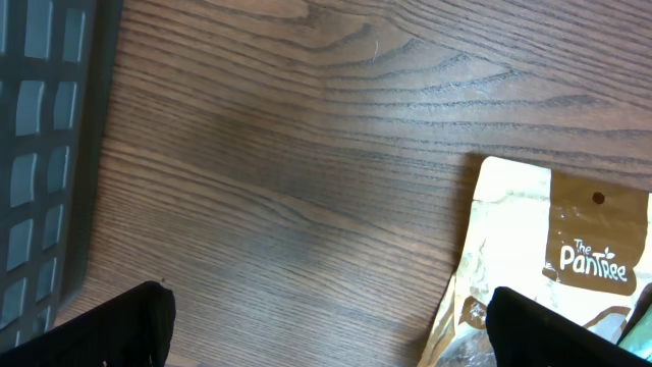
Input: Measure the gap from the fingertips to the Pantree pouch.
A: 45.7 cm
B: 27.7 cm
C: 75.7 cm
D: 16.7 cm
Output: D
